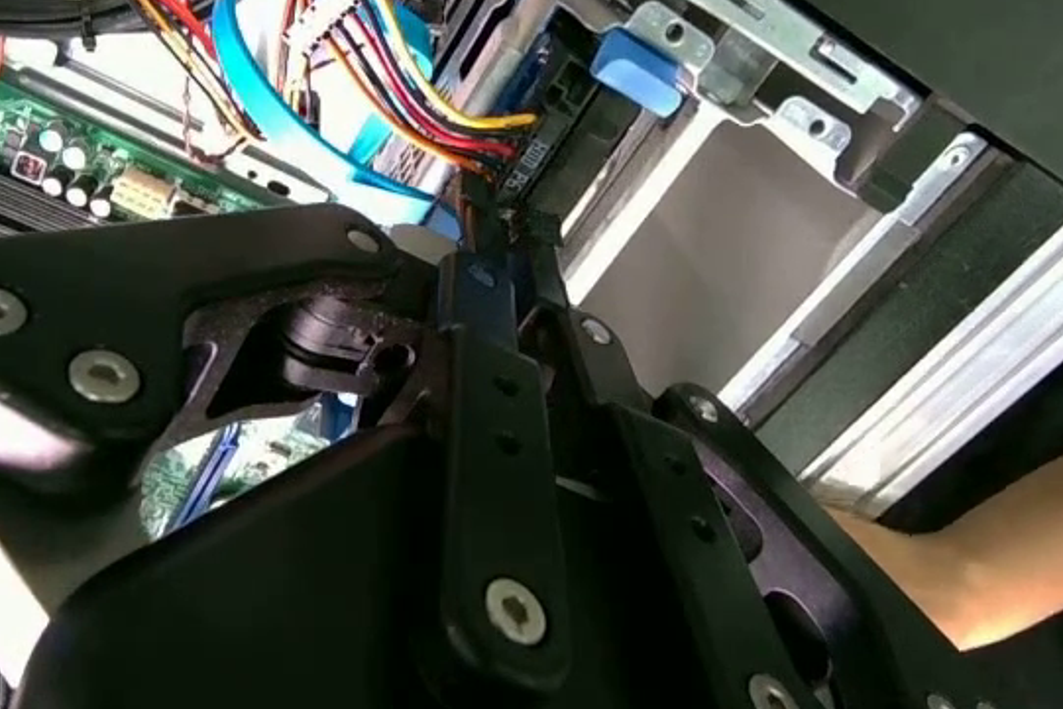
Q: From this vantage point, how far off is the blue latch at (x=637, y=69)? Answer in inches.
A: 5.6
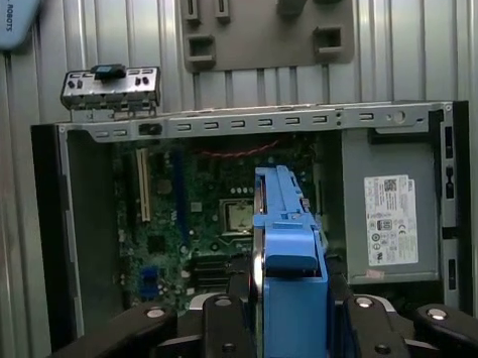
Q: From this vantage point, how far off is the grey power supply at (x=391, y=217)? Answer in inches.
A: 13.4
